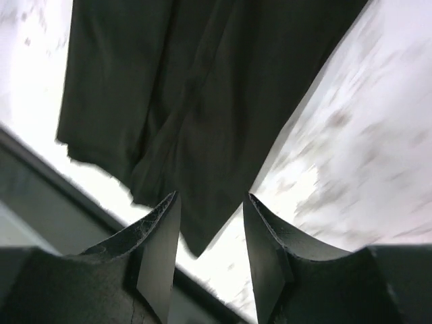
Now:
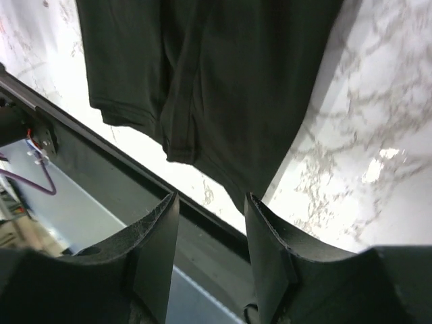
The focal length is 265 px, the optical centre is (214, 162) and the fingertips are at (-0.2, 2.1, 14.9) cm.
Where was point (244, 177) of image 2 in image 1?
[198, 226]
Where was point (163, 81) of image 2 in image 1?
[140, 141]
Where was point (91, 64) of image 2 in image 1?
[68, 105]
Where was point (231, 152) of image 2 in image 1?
[191, 206]
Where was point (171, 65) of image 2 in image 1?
[151, 132]
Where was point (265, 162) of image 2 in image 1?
[216, 217]
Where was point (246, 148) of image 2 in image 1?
[203, 205]
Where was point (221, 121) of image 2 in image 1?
[187, 181]
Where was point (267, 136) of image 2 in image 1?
[220, 200]
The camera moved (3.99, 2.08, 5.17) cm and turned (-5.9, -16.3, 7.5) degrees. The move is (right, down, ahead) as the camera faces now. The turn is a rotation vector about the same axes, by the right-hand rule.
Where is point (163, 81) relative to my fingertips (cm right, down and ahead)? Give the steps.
In image 1: (140, 141)
Lens distortion: small
With the camera's turn undone = (140, 141) rotated by (5.9, 16.3, -7.5) degrees = (213, 119)
Shift in x = 213 − 163 = 50 px
Pixels from centre = 213 − 214 = -1 px
Depth = (focal length × move right − pixels from centre × move ahead) ÷ shift = (265 × 3.99 − (-1) × 5.17) ÷ 50 = (1057.35 − (-5.17)) ÷ 50 = 1062.52 ÷ 50 = 21.3 cm
Right of the camera = (x − centre x) × depth ÷ focal length = (163 − 214) × 21.3 ÷ 265 = -4.1 cm
Down from the camera = (y − centre y) × depth ÷ focal length = (81 − 162) × 21.3 ÷ 265 = -6.5 cm
Offset = (right, down, depth) − fingertips = (-4.1, -6.5, 21.3) − (-0.2, 2.1, 14.9) = (-3.9, -8.6, 6.4) cm
Would the fingertips close on that exact spot? no
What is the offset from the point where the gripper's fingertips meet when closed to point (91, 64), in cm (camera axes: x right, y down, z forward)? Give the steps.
In image 1: (68, 105)
Lens distortion: small
With the camera's turn undone = (68, 105) rotated by (5.9, 16.3, -7.5) degrees = (146, 97)
Shift in x = 146 − 91 = 55 px
Pixels from centre = 146 − 214 = -68 px
Depth = (focal length × move right − pixels from centre × move ahead) ÷ shift = (265 × 3.99 − (-68) × 5.17) ÷ 55 = (1057.35 − (-351.56)) ÷ 55 = 1408.91 ÷ 55 = 25.6 cm
Right of the camera ≈ -12.1 cm
Down from the camera ≈ -9.6 cm
Offset = (right, down, depth) − fingertips = (-12.1, -9.6, 25.6) − (-0.2, 2.1, 14.9) = (-11.9, -11.7, 10.7) cm
Would the fingertips close on that exact spot? no
